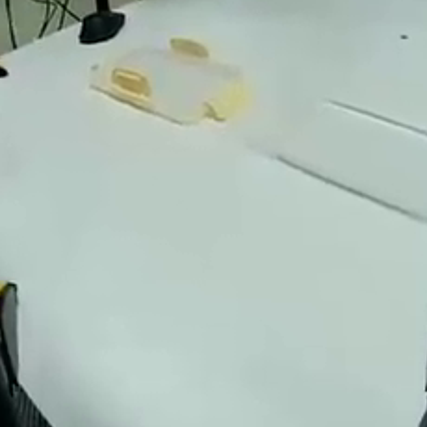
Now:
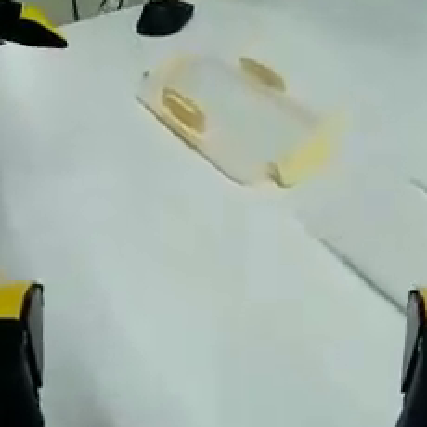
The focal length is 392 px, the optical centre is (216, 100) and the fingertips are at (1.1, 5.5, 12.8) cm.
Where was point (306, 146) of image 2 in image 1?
[232, 90]
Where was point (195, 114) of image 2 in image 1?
[141, 81]
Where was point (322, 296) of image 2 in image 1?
[267, 186]
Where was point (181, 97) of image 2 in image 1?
[127, 72]
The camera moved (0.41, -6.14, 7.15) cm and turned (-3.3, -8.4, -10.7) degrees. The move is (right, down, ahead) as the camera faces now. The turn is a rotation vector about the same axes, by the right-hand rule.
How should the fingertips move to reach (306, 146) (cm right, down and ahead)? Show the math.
Match in image 1: (232, 90)
Lens distortion: small
With the camera's turn undone = (232, 90) rotated by (3.3, 8.4, 10.7) degrees = (294, 76)
Disparity in y = 76 - 146 = -70 px
Pixels from centre = 76 - 100 = -24 px
Depth = (focal length · move down - pixels from centre · move ahead) / disparity = (392 · (-6.14) - (-24) · 7.15) / (-70) = (-2406.88 - (-171.6)) / (-70) = -2235.28 / (-70) = 31.9 cm
Right of the camera ≈ 7.5 cm
Down from the camera ≈ 3.8 cm
Offset = (right, down, depth) - fingertips = (7.5, 3.8, 31.9) - (1.1, 5.5, 12.8) = (6.4, -1.7, 19.1) cm
Between the fingers? no
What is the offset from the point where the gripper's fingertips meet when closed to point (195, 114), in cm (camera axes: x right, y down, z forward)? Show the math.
Match in image 1: (141, 81)
Lens distortion: small
With the camera's turn undone = (141, 81) rotated by (3.3, 8.4, 10.7) degrees = (206, 51)
Disparity in y = 51 - 114 = -63 px
Pixels from centre = 51 - 100 = -49 px
Depth = (focal length · move down - pixels from centre · move ahead) / disparity = (392 · (-6.14) - (-49) · 7.15) / (-63) = (-2406.88 - (-350.35)) / (-63) = -2056.53 / (-63) = 32.6 cm
Right of the camera = (x - centre x) · depth / focal length = (195 - 216) · 32.6 / 392 = -1.7 cm
Down from the camera = (y - centre y) · depth / focal length = (114 - 100) · 32.6 / 392 = 1.2 cm
Offset = (right, down, depth) - fingertips = (-1.7, 1.2, 32.6) - (1.1, 5.5, 12.8) = (-2.8, -4.3, 19.8) cm
Between the fingers? no
